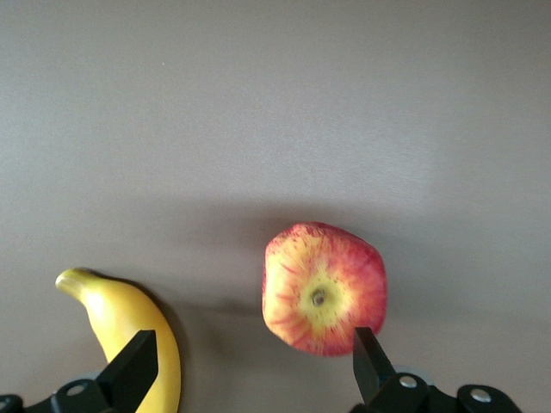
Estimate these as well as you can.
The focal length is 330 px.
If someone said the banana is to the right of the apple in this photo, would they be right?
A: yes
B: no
B
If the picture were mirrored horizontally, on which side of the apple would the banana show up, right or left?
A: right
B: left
A
